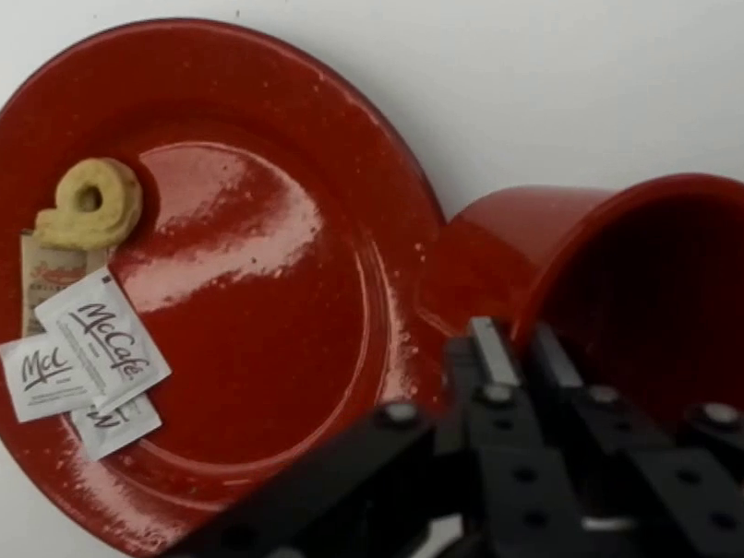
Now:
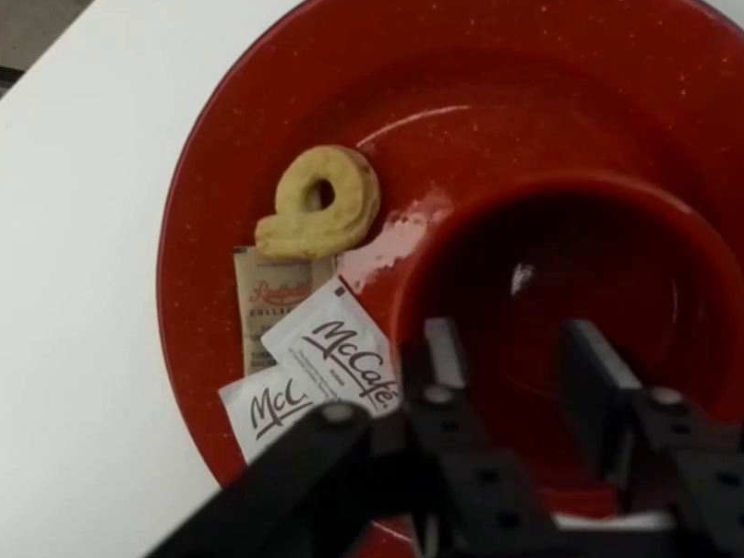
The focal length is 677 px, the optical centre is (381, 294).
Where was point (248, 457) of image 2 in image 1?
[18, 405]
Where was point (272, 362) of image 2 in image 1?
[42, 329]
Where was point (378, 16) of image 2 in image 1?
[143, 62]
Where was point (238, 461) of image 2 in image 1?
[8, 407]
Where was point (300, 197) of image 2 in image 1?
[74, 198]
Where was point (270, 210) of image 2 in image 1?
[51, 204]
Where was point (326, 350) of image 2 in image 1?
[87, 327]
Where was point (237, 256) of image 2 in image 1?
[24, 238]
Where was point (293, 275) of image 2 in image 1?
[69, 260]
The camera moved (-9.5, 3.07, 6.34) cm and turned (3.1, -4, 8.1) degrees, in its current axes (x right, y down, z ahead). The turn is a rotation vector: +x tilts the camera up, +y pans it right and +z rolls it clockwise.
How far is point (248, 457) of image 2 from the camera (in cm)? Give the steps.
Match in image 1: (18, 405)
Lens distortion: small
Corrected for the turn = (18, 405) rotated by (-3.1, 4, -8.1) degrees = (94, 484)
Disparity in x = 94 - 248 = -154 px
Pixels from centre = 94 - 381 = -287 px
Depth = (focal length × move right - pixels from centre × move ahead) / disparity = (677 × (-9.5) - (-287) × 6.34) / (-154) = (-6431.5 - (-1819.58)) / (-154) = -4611.92 / (-154) = 29.9 cm
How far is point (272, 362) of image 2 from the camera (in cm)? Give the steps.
Match in image 1: (42, 329)
Lens distortion: small
Corrected for the turn = (42, 329) rotated by (-3.1, 4, -8.1) degrees = (108, 407)
Disparity in x = 108 - 272 = -164 px
Pixels from centre = 108 - 381 = -273 px
Depth = (focal length × move right - pixels from centre × move ahead) / disparity = (677 × (-9.5) - (-273) × 6.34) / (-164) = (-6431.5 - (-1730.82)) / (-164) = -4700.68 / (-164) = 28.7 cm
